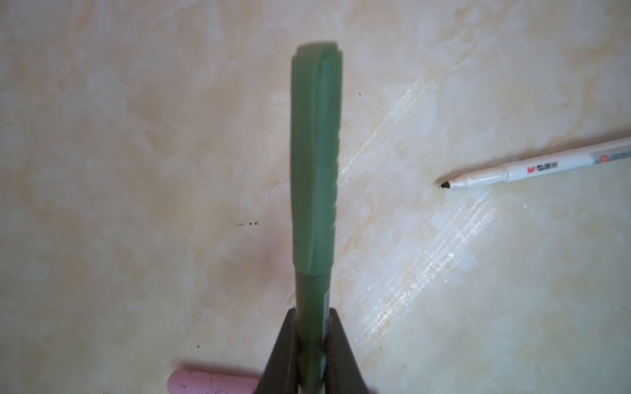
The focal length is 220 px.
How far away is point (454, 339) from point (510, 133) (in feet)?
0.399

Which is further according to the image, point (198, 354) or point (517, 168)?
point (198, 354)

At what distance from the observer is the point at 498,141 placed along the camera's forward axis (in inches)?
5.07

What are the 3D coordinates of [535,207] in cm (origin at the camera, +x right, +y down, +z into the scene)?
(13.2, 0.9, 12.9)

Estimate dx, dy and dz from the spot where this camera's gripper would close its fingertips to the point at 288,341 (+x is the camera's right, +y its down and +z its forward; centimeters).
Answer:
(-0.6, -0.5, -2.1)

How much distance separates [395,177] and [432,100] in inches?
1.85

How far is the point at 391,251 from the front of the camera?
13.7 centimetres

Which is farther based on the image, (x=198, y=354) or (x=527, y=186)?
(x=198, y=354)

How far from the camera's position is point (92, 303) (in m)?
0.155

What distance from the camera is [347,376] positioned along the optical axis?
61 millimetres

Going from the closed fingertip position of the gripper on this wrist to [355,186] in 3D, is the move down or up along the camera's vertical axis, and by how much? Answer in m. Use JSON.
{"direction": "up", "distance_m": 0.055}

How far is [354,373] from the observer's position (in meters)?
0.062

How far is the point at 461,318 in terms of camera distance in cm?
13.7

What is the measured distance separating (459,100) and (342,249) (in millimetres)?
107

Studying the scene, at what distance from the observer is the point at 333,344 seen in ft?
0.234

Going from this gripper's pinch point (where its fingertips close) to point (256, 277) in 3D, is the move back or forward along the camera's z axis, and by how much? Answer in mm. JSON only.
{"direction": "forward", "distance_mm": 51}

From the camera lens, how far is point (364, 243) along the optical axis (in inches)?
5.44

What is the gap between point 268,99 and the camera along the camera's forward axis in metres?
0.137

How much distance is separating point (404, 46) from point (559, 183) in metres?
0.117

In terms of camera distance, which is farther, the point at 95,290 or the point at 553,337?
the point at 95,290

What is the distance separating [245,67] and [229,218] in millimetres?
89

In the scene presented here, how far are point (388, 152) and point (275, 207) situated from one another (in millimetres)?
77

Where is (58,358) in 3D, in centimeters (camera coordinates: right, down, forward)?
(-18.3, 11.3, 16.0)

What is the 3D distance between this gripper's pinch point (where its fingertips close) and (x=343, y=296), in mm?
53

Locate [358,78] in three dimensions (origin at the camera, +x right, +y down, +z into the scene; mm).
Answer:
(29, -64, 132)
